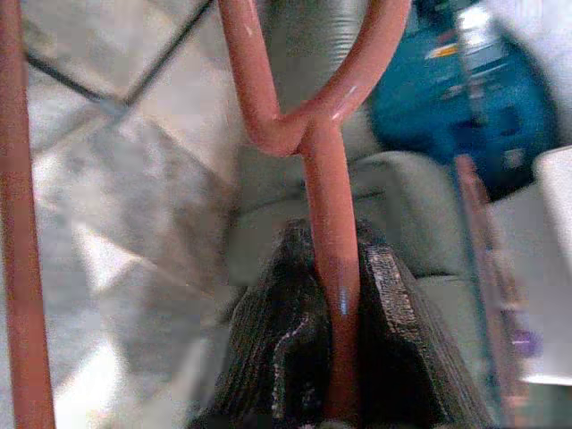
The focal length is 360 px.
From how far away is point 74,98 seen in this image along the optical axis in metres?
0.757

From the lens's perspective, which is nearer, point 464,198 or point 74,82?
point 464,198

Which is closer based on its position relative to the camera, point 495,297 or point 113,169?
point 495,297

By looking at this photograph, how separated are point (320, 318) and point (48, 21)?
0.974m

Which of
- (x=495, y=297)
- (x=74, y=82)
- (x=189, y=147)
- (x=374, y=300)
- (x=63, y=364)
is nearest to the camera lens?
(x=374, y=300)

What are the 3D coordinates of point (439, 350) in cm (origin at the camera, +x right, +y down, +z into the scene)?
(2.4, 2.1, 5.6)

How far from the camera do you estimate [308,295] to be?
6.3 centimetres

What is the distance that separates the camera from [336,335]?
0.065m

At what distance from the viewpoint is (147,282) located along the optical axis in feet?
2.595

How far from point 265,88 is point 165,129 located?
0.910m

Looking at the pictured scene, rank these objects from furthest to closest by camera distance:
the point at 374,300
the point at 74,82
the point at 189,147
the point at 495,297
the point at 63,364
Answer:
the point at 189,147
the point at 74,82
the point at 63,364
the point at 495,297
the point at 374,300

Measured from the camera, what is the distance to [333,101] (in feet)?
0.220

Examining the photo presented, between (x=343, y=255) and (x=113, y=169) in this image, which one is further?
(x=113, y=169)

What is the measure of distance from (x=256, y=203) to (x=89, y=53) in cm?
50.2

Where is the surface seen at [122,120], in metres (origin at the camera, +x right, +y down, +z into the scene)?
(-0.373, -0.209, 0.830)

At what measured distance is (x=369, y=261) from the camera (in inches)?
2.60

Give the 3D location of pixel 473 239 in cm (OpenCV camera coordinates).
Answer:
(28.3, 4.3, 54.7)

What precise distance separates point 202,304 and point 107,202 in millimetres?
321

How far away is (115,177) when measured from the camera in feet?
2.583

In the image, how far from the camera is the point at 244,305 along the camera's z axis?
64mm

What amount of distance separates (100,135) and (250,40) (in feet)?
2.690

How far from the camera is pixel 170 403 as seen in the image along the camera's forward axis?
77.8cm

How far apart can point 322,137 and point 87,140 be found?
2.694ft
